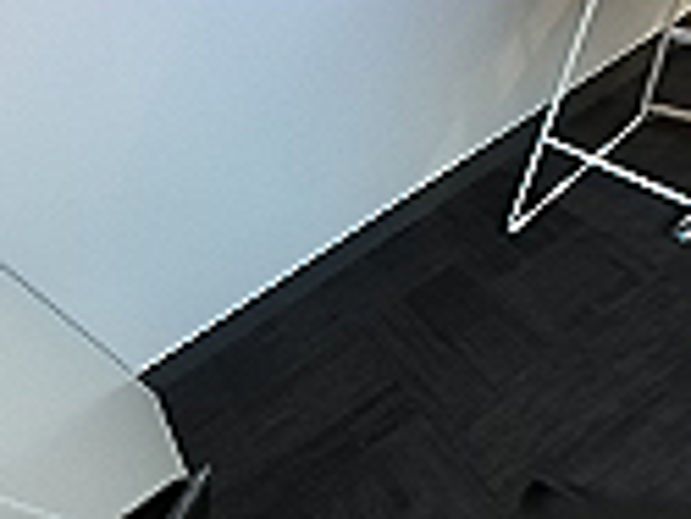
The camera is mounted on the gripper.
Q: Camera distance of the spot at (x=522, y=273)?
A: 45.9 inches
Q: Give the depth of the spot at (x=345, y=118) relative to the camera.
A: 42.8 inches
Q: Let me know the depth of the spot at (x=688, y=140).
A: 50.8 inches
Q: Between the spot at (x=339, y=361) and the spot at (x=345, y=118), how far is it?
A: 22.0 inches
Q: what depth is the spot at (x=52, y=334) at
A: 35.8 inches
